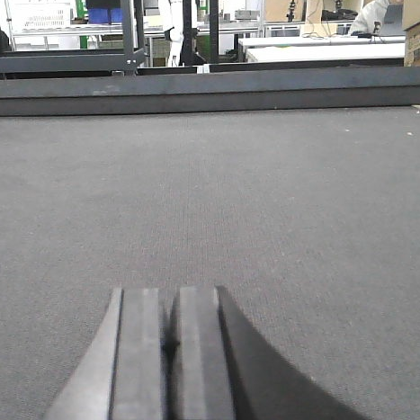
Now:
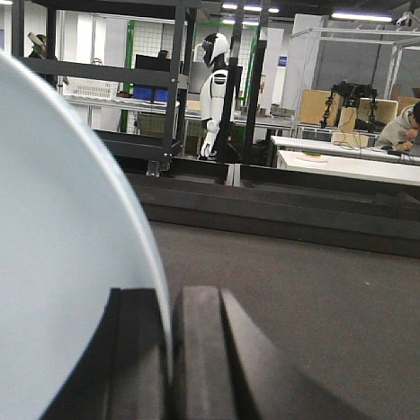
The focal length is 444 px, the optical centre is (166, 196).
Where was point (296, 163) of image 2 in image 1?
[266, 55]
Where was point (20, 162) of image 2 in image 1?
out of view
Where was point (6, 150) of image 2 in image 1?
out of view
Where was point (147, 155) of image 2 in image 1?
[111, 65]
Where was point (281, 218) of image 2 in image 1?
[253, 88]
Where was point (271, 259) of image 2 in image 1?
[247, 126]
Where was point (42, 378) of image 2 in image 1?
out of view
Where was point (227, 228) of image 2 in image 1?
[200, 109]
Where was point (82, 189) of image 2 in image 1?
out of view
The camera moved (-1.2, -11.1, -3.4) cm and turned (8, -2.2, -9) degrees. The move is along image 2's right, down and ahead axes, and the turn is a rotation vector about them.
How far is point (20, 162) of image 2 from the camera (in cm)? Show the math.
Match in image 1: out of view, so can't triangulate
Estimated depth ≈ 14.1 cm
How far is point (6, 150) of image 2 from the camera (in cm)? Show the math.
Match in image 1: out of view, so can't triangulate
Estimated depth ≈ 14.1 cm
